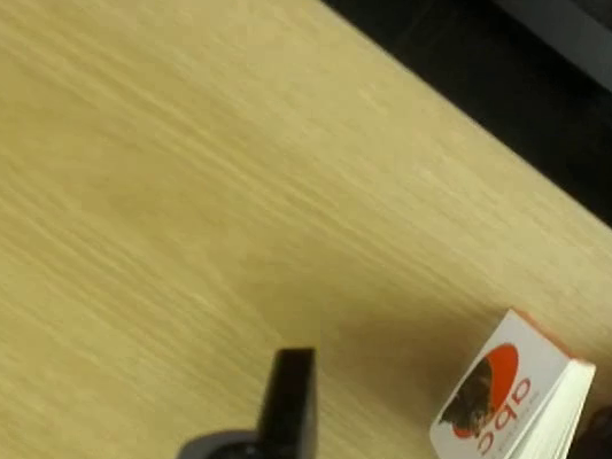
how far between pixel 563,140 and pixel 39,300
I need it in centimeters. 101.8 cm
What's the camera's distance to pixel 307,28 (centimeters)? 46.3 cm
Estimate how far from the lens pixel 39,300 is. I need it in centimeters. 47.6 cm
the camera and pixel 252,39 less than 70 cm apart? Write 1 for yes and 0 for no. 1
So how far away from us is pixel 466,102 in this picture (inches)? 51.3 in
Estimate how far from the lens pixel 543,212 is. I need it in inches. 18.9 in
